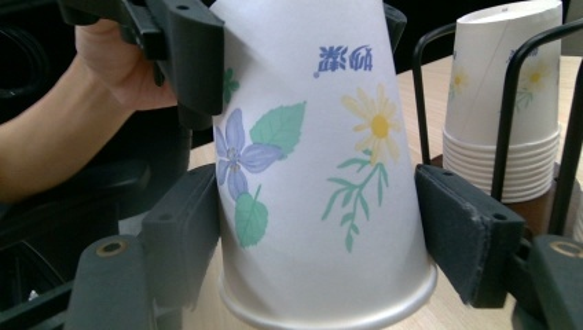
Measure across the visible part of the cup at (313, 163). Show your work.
Real size: about 4.6 cm
Endpoints: (217, 168), (410, 159)
Size in the image = sqrt((410 - 217)^2 + (168 - 159)^2) = 193 px
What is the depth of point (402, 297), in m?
0.064
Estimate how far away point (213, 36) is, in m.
0.063
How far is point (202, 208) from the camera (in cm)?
6.8
